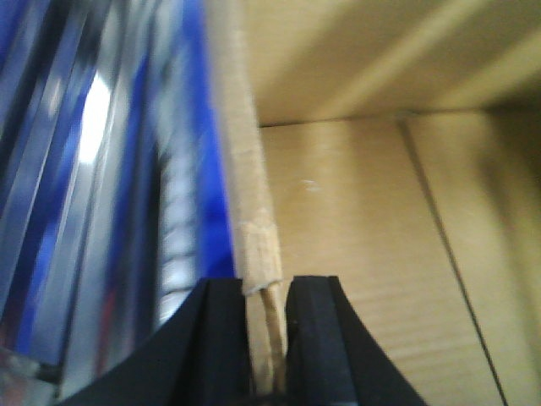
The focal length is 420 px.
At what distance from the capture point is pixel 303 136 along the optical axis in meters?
0.349

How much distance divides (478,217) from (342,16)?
7.81 inches

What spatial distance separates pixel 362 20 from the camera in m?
0.254

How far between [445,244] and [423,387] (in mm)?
105

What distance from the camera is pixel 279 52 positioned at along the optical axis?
0.889 ft

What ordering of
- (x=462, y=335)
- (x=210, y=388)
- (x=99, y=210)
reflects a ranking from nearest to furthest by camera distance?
(x=210, y=388) → (x=462, y=335) → (x=99, y=210)

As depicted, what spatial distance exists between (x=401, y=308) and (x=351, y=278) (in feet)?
0.134

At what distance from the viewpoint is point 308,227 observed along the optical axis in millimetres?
316

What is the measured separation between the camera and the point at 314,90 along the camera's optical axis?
311 mm

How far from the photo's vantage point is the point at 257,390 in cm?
8.4

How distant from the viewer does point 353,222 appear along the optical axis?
321mm

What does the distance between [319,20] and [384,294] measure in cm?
19.2

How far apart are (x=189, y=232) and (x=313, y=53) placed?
0.622ft

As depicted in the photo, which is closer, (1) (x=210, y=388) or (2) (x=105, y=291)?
(1) (x=210, y=388)

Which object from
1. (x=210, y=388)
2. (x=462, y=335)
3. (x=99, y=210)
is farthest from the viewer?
(x=99, y=210)

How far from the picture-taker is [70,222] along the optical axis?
0.412 m

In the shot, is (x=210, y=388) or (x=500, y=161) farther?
(x=500, y=161)

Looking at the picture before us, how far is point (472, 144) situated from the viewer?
0.368m

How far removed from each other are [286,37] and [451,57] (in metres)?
0.128

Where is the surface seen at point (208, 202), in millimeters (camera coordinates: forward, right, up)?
(361, -45, -15)

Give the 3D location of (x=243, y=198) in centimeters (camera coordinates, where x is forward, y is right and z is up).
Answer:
(11.5, -0.5, -0.4)

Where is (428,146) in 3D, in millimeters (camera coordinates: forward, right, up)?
(361, 144, 33)

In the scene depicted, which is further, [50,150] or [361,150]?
[50,150]
